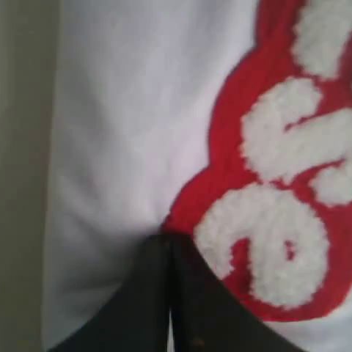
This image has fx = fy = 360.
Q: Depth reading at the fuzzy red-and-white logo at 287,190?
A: The fuzzy red-and-white logo at 287,190 has a depth from the camera of 121 mm.
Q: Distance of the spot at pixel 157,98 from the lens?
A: Along the camera's viewing axis, the spot at pixel 157,98 is 102 mm out.
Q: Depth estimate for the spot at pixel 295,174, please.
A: The spot at pixel 295,174 lies at roughly 119 mm from the camera.
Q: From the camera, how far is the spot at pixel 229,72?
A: In this image, the depth of the spot at pixel 229,72 is roughly 108 mm.
